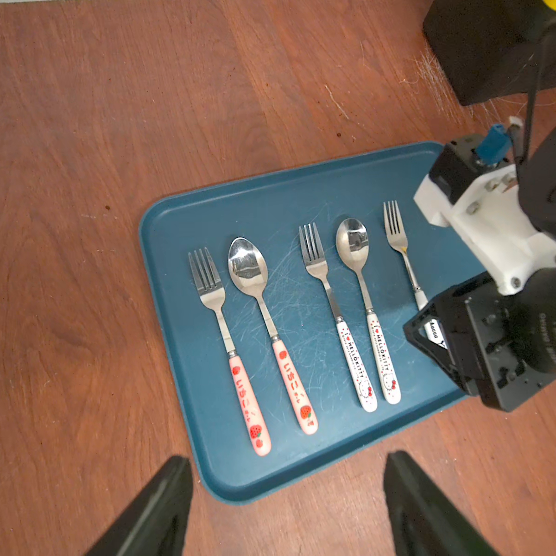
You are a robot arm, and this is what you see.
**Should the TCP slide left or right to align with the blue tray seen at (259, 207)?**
left

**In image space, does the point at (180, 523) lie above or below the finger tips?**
below

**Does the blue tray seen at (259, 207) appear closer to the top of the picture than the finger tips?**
yes

